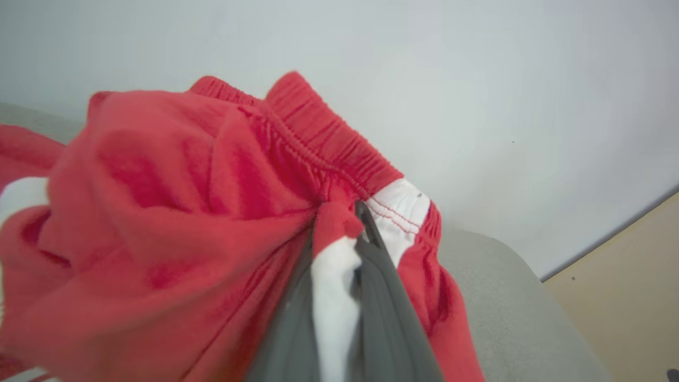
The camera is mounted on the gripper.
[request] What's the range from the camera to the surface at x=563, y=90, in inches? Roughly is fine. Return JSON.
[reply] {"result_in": 23}
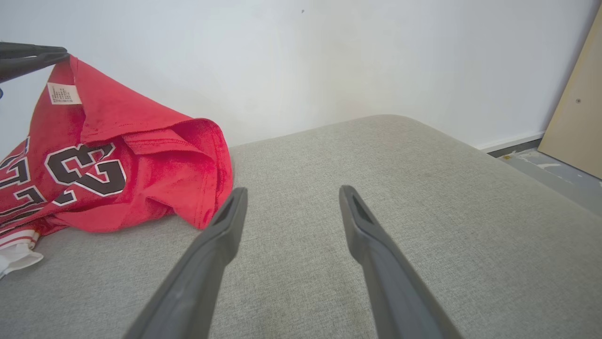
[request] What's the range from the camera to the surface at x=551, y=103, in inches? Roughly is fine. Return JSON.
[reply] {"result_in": 33}
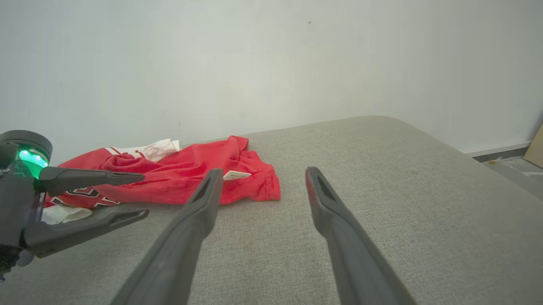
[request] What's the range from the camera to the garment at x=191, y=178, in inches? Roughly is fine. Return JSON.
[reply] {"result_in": 10}
